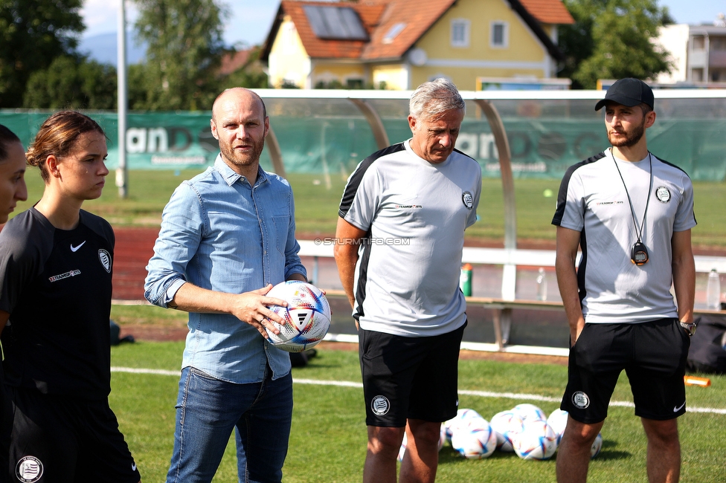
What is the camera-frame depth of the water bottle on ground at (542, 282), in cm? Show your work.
Opposite edges: (542, 267), (542, 301)
Physical span across the line of sight ≈ 35.9 cm
Span in pixels = 301 - 267 = 34 px
Focal length ≈ 740 px
Depth = focal length * physical span / span in pixels = 740 * 35.9 / 34 = 781.4 cm
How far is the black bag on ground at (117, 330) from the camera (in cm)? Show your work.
Opposite edges: (109, 338), (135, 338)
Physical span across the line of sight ≈ 26.3 cm
Span in pixels = 135 - 109 = 26 px
Depth = focal length * physical span / span in pixels = 740 * 26.3 / 26 = 748.5 cm
